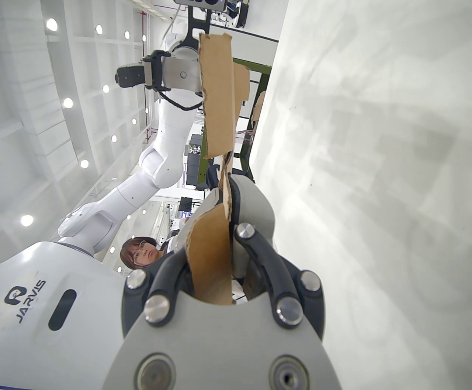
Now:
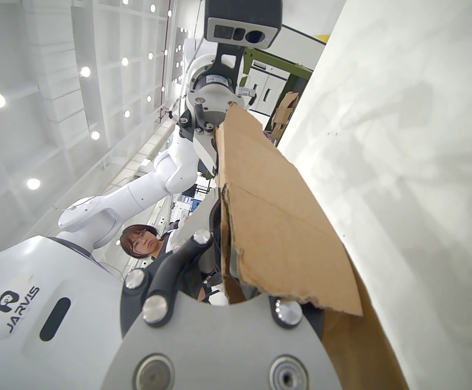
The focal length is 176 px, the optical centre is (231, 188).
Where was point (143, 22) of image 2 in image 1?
[119, 49]
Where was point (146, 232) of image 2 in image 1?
[145, 243]
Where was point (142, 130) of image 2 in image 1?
[131, 153]
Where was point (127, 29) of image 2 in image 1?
[104, 58]
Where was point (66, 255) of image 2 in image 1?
[68, 253]
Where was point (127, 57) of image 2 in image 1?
[108, 84]
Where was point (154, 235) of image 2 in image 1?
[153, 245]
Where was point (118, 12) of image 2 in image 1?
[94, 42]
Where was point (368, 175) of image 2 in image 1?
[321, 127]
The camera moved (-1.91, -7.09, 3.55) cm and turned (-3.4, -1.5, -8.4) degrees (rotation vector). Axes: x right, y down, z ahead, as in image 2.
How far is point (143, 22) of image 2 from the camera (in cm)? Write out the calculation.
Same point in image 1: (119, 49)
Lens distortion: too large to triangulate
Estimated depth ≈ 465.6 cm
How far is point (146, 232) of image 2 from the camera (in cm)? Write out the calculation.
Same point in image 1: (145, 243)
Lens distortion: small
Corrected for the turn = (145, 243) rotated by (3.4, 1.5, 8.4) degrees = (146, 219)
Disparity in y = 219 - 232 = -13 px
Pixels from centre = 219 - 188 = 31 px
Depth = (focal length * move down - pixels from centre * move ahead) / disparity = (176 * (-7.09) - 31 * 3.55) / (-13) = (-1247.84 - 110.05) / (-13) = -1357.89 / (-13) = 104.5 cm
